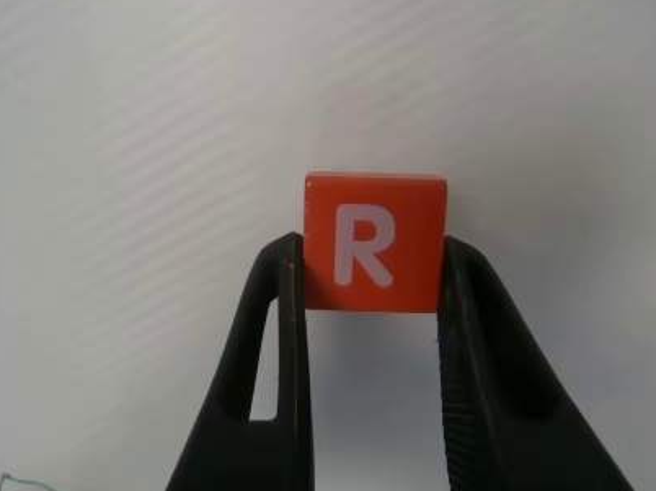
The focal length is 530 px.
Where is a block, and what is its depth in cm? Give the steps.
Pixel: (376, 212)
Opposite edges: (303, 240), (442, 244)
Span in the image = sqrt((442 - 303)**2 + (244 - 240)**2) = 139 px
Real span ~ 3.0 cm
Distance from the camera = focal length * real span / span in the image = 530 * 3.0 / 139 = 11.4 cm
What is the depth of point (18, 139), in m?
0.146
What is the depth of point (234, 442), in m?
0.076
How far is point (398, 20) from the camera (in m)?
0.133
